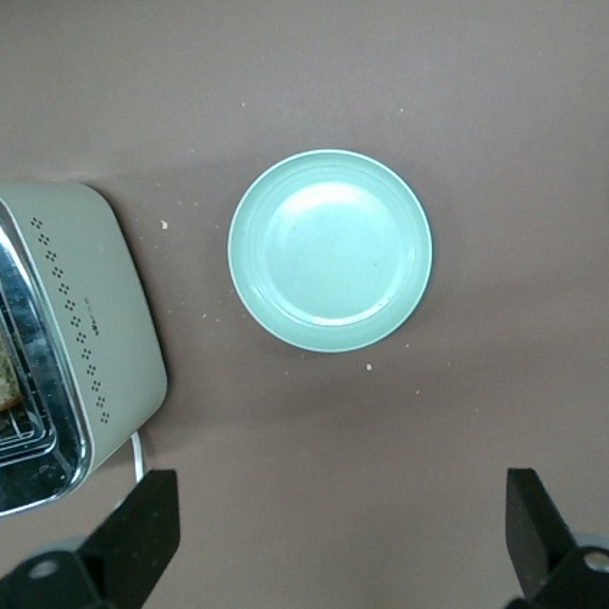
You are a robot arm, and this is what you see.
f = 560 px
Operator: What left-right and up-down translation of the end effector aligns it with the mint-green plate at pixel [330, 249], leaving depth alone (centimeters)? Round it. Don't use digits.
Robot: four centimetres to the left / five centimetres up
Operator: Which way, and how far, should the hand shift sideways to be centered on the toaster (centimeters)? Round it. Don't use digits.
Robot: twenty-two centimetres to the left
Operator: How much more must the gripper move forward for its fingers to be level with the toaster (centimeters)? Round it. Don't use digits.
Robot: twenty-six centimetres
